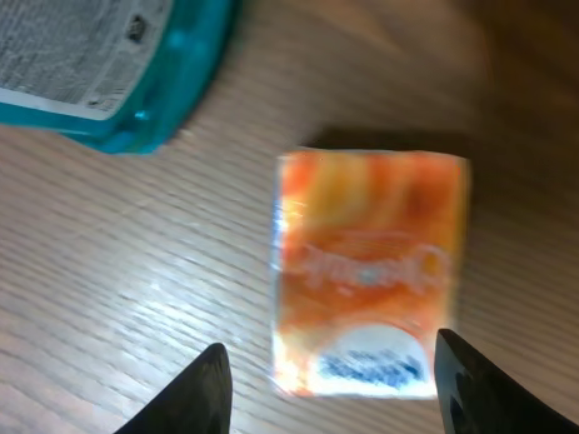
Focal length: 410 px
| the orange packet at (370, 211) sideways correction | Right by 1.4 cm. |
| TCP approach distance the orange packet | 3.1 cm. |
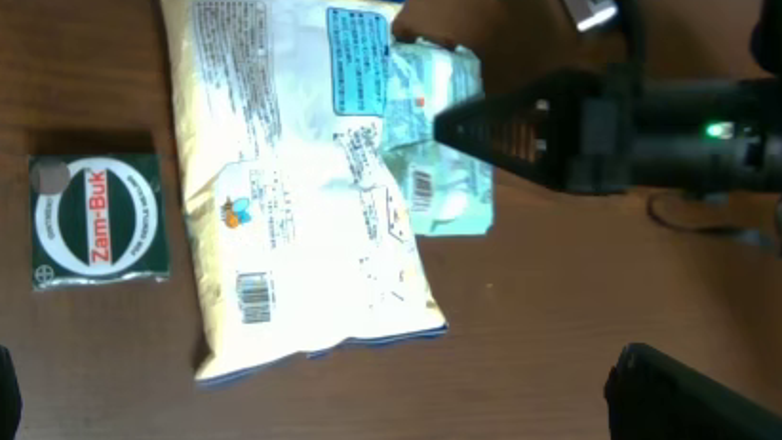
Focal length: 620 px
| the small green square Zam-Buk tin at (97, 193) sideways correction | Left by 10.0 cm. |
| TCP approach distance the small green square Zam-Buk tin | 18.7 cm. |
